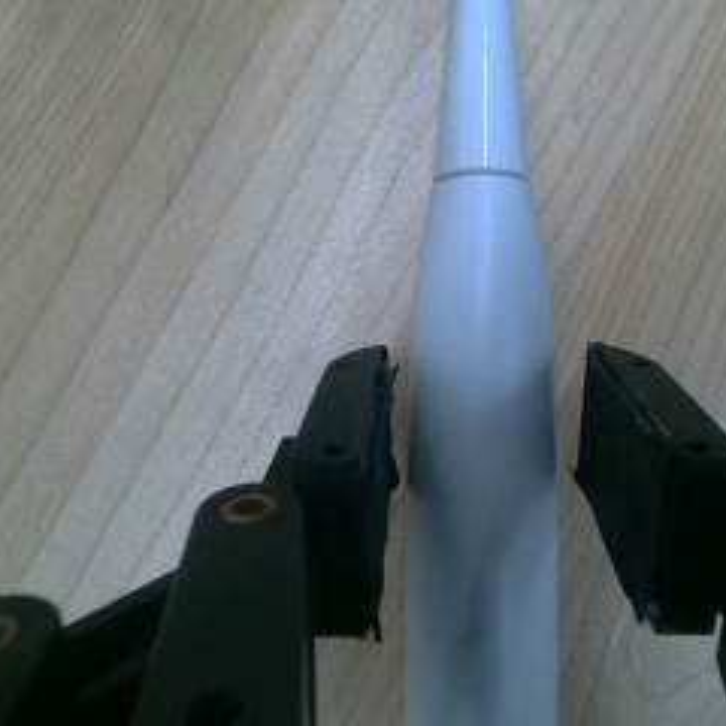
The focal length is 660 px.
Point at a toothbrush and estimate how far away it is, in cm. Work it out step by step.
Location: (485, 494)
Edge pixels: (412, 362), (552, 362)
Span in pixels = 552 - 412 = 140 px
True span ~ 2.0 cm
Depth = focal length * true span / span in pixels = 660 * 2.0 / 140 = 9.4 cm
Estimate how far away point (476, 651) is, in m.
0.091
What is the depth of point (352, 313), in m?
0.122
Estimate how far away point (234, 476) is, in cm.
12.2
